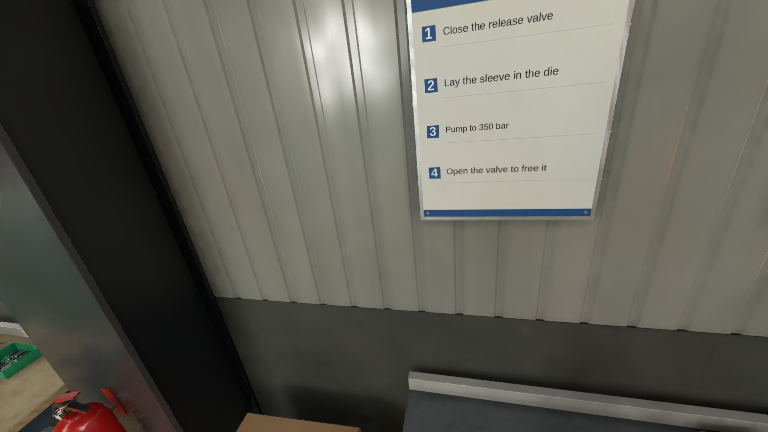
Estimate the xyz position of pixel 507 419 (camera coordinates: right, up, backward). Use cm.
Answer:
(41.0, -67.5, -103.2)

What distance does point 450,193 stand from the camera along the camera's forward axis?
843 millimetres

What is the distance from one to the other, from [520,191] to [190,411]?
1461 millimetres

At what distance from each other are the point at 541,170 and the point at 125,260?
1264 millimetres

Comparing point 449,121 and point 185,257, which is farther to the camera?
point 185,257

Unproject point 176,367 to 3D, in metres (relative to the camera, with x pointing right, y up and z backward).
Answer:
(-0.782, -0.571, -1.171)

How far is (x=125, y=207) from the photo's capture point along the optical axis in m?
1.00

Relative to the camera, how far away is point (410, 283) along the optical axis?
1.04 m

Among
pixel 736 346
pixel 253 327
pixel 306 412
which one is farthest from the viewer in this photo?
pixel 306 412

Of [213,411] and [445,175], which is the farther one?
[213,411]

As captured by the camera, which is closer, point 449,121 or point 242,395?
point 449,121

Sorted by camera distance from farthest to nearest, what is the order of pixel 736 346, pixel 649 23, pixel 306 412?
pixel 306 412, pixel 736 346, pixel 649 23

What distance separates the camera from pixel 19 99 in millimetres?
759

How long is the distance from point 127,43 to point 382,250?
970mm

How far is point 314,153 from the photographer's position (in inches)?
36.20

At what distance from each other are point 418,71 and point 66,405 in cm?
142.5

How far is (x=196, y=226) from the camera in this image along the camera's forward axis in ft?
3.78

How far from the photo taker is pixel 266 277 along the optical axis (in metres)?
1.18

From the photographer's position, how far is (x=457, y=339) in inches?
43.13

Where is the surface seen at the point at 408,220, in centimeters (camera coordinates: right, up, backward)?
(7.4, -1.4, -94.4)

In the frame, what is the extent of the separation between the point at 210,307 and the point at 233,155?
0.70 m

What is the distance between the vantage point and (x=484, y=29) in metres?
0.67

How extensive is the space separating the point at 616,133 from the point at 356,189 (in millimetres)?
671
